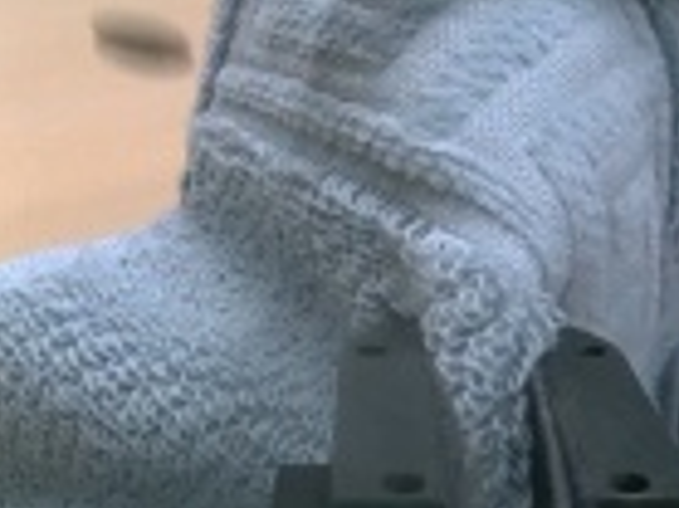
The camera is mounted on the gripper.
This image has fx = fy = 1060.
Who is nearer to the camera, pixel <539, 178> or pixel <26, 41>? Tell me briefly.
Pixel <539, 178> sits closer.
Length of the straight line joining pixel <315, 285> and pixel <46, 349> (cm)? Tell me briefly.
Approximately 3.6 cm.
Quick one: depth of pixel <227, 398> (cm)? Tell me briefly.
Maybe 13.8 cm.
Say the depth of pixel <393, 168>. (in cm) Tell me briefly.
Somewhere near 13.3 cm.
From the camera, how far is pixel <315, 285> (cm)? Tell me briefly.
That's 14.2 cm.
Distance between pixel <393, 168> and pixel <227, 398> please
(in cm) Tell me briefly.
My estimate is 3.7 cm.
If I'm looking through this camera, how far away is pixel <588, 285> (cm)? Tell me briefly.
That's 14.7 cm.
